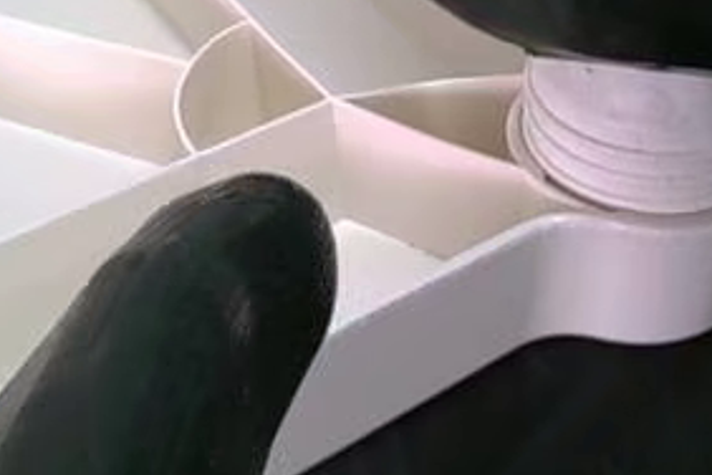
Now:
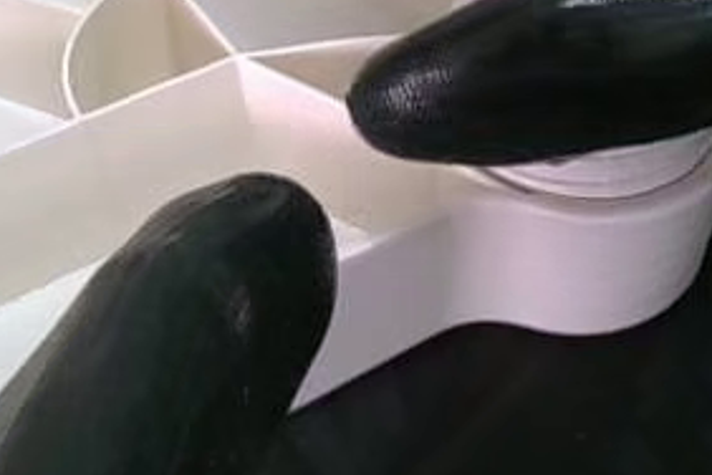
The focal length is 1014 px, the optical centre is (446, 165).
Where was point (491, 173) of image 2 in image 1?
[567, 195]
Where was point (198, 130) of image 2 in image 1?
[293, 166]
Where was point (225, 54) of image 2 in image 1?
[320, 97]
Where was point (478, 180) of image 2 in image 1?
[553, 198]
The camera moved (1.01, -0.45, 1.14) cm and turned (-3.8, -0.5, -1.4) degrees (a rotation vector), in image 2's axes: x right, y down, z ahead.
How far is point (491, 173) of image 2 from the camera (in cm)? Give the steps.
In image 1: (567, 195)
Lens distortion: small
Without the rotation = (567, 195) rotated by (3.8, 0.5, 1.4) degrees = (576, 131)
Parallax in x = 576 − 491 = 85 px
Pixels from centre = 576 − 446 = 130 px
Depth = (focal length × move right − pixels from centre × move ahead) / parallax = (1014 × 1.01 − 130 × 1.14) / 85 = (1024.14 − 148.2) / 85 = 875.94 / 85 = 10.3 cm
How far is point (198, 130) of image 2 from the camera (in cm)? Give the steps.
In image 1: (293, 166)
Lens distortion: small
Without the rotation = (293, 166) rotated by (3.8, 0.5, 1.4) degrees = (303, 95)
Parallax in x = 303 − 198 = 105 px
Pixels from centre = 303 − 446 = -143 px
Depth = (focal length × move right − pixels from centre × move ahead) / parallax = (1014 × 1.01 − (-143) × 1.14) / 105 = (1024.14 − (-163.02)) / 105 = 1187.16 / 105 = 11.3 cm
